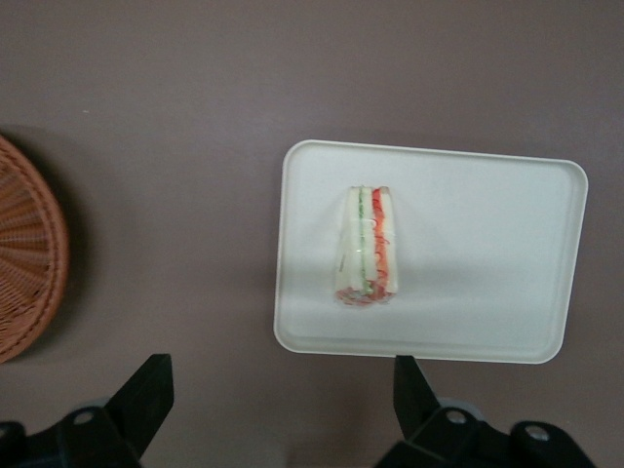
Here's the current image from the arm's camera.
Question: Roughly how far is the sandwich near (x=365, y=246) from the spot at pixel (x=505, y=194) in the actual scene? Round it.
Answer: 21 cm

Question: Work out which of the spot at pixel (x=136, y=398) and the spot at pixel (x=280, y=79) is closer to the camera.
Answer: the spot at pixel (x=136, y=398)

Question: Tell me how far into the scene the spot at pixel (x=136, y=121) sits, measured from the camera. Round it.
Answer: 45 cm

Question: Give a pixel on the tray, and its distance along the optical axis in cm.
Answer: (x=487, y=253), 48 cm

